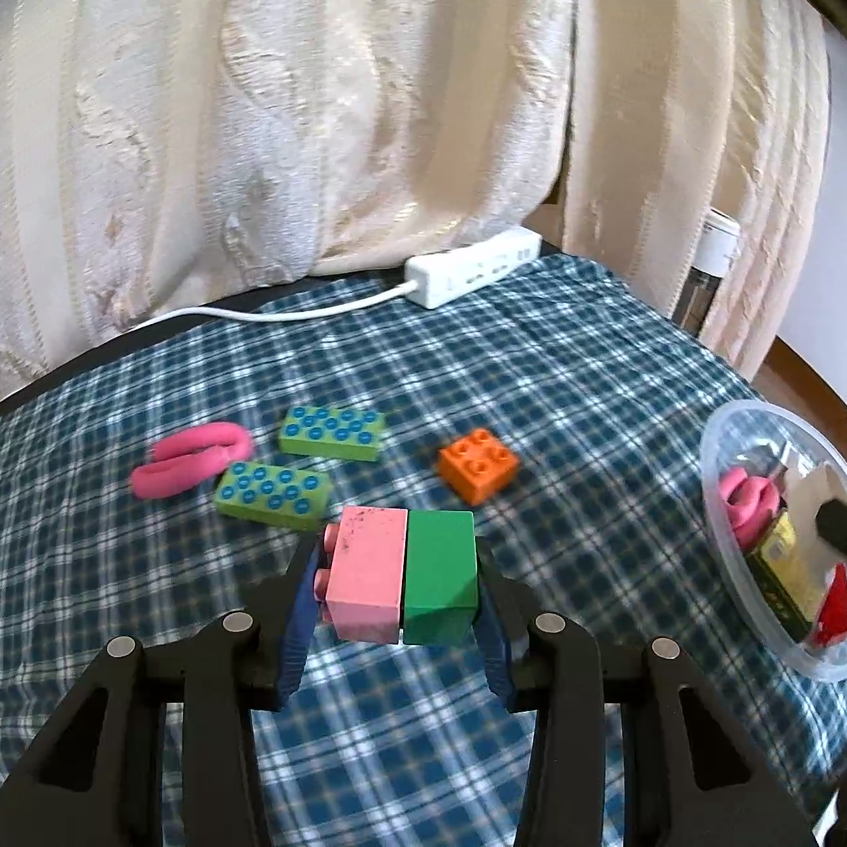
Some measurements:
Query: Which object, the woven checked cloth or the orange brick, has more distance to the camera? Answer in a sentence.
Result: The orange brick is the farther one.
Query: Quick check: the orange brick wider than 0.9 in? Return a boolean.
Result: true
